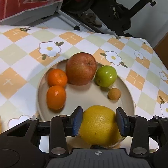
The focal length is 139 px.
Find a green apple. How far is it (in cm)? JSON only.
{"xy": [105, 76], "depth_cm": 28.2}
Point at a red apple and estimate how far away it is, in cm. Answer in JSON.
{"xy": [81, 68], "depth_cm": 24.8}
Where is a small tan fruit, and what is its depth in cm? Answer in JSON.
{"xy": [114, 93], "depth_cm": 28.8}
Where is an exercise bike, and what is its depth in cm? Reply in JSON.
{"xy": [122, 16], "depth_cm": 105.2}
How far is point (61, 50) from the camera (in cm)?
32.9
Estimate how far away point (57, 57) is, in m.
0.310
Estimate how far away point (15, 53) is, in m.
0.268
